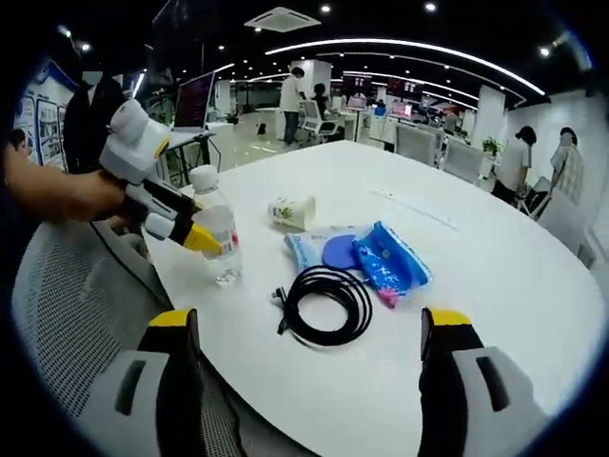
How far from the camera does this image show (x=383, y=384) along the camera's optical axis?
0.17 meters

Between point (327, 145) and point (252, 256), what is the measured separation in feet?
2.93

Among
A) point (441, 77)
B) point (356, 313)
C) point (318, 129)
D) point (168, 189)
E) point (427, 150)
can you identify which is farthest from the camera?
point (441, 77)

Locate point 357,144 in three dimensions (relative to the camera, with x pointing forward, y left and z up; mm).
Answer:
(1161, -305, 505)

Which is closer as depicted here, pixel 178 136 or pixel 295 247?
pixel 295 247

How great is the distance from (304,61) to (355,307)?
6.43 m

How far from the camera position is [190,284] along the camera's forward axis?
279 millimetres

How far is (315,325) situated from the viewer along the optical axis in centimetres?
24.5

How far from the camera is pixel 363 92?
9.773 feet

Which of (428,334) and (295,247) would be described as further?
(295,247)

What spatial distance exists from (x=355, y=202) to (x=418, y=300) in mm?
316

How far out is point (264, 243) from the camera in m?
0.38

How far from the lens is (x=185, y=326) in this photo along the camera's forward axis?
7.5cm

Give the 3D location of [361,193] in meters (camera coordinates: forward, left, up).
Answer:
(0.571, -0.154, 0.092)

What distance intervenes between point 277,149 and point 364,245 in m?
3.59

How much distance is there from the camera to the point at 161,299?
0.25 metres

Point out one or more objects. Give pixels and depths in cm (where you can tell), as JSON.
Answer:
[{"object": "coiled black cable", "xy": [324, 303]}, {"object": "blue packet", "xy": [390, 262], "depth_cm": 30.5}, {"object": "paper cup", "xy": [293, 211], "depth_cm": 37.9}, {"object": "bottle", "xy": [219, 235], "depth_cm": 22.6}, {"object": "blue disc", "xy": [340, 252], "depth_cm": 34.7}, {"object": "grey mesh chair", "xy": [67, 314]}]

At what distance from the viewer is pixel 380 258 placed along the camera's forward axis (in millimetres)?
316
